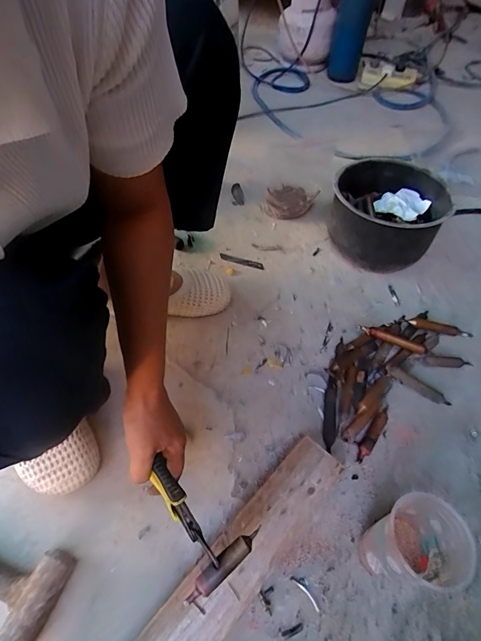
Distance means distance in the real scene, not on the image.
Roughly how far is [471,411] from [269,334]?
1.184 feet

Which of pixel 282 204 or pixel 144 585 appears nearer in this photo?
pixel 144 585

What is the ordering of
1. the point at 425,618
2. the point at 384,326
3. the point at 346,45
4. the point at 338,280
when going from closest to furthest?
the point at 425,618
the point at 384,326
the point at 338,280
the point at 346,45

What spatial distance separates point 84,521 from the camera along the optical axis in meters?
0.479

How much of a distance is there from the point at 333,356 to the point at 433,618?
37.2 cm

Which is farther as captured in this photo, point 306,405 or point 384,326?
point 384,326

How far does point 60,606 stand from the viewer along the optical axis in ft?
1.384

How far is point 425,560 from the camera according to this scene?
0.414 metres

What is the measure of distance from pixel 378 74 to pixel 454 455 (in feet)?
4.027

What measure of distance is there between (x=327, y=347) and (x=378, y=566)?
0.334 metres

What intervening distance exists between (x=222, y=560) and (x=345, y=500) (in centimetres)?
23.6

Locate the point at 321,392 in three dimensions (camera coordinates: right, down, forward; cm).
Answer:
(13.8, 12.2, 60.1)

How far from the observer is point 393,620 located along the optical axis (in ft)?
1.416

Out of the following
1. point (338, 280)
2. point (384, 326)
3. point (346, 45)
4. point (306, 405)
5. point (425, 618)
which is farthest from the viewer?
point (346, 45)

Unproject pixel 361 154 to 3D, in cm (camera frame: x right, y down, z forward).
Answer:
(34.3, -47.3, 100.5)

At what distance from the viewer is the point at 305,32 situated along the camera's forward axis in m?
1.152

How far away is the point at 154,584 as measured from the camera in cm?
43.8

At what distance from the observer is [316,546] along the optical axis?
47.6 centimetres

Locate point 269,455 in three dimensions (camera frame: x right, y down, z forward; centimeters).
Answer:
(4.4, 20.8, 54.1)

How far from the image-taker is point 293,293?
2.364 ft

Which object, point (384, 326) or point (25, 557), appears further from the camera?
point (384, 326)

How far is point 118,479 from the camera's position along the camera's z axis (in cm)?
51.2

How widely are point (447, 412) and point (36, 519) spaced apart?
64.3 centimetres
